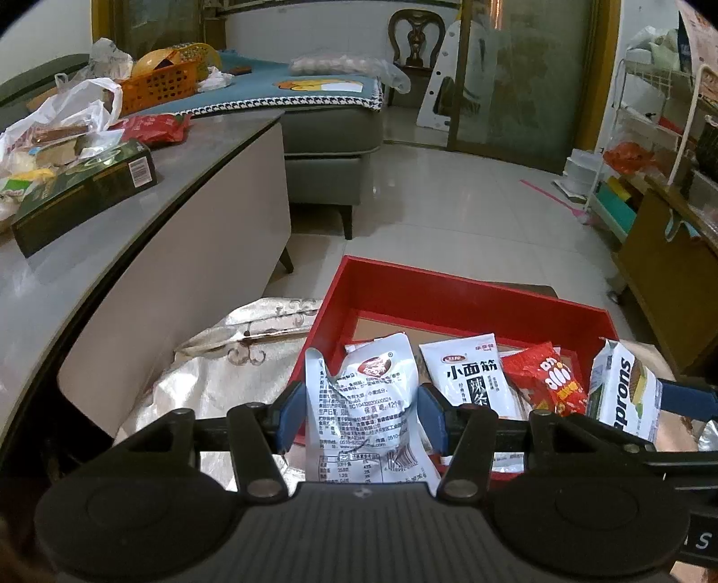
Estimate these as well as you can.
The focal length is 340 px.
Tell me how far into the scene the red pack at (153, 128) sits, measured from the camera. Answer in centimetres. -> 40.8 centimetres
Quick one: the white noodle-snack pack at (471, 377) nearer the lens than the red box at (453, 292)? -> yep
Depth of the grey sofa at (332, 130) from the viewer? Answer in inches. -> 26.5 inches
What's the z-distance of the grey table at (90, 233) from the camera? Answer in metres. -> 0.248 metres
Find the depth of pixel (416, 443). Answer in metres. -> 0.146 metres
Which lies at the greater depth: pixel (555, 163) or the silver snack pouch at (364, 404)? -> pixel (555, 163)
